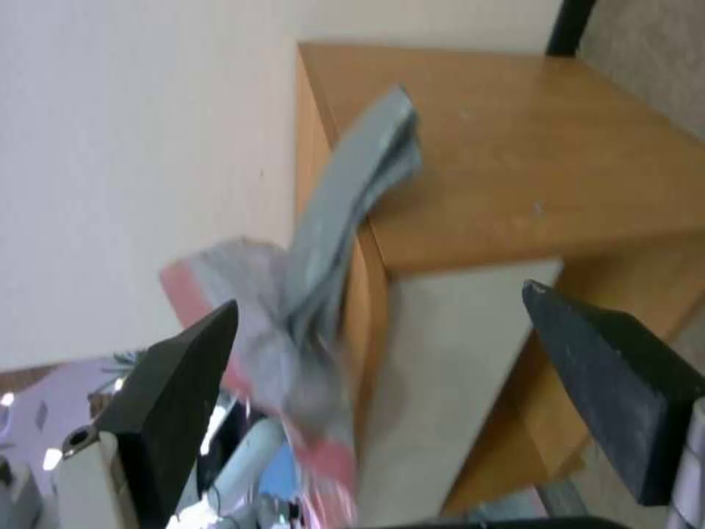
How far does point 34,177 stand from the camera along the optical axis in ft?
1.54

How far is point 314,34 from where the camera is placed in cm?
48.4

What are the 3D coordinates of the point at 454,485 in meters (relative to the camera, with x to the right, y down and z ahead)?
(0.158, 0.257, 0.552)

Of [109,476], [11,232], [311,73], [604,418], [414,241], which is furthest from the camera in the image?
[11,232]

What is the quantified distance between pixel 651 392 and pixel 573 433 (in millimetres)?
568

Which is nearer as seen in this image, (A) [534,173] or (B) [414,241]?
(B) [414,241]

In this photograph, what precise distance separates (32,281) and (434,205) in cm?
61.2

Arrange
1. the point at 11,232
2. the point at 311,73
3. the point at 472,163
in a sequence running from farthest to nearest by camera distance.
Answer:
the point at 11,232 > the point at 311,73 > the point at 472,163

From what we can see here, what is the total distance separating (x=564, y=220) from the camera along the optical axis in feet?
0.96

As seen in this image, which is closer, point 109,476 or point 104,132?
point 109,476

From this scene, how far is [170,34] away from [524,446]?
2.326ft

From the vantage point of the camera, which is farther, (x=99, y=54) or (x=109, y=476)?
(x=99, y=54)

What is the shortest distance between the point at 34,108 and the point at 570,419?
0.80 m

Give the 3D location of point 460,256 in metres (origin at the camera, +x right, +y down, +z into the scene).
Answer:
(0.077, -0.005, 0.254)

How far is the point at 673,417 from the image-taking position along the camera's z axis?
70mm

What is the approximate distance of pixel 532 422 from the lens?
0.60m

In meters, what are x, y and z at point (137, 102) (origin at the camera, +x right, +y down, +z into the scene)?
(-0.282, -0.160, 0.463)

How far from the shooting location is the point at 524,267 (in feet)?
0.90

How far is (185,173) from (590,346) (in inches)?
21.64

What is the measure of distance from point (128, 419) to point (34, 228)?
59.2cm

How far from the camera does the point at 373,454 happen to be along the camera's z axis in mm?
376

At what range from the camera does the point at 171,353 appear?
0.09 meters

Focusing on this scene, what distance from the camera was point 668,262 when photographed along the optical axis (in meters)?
0.39
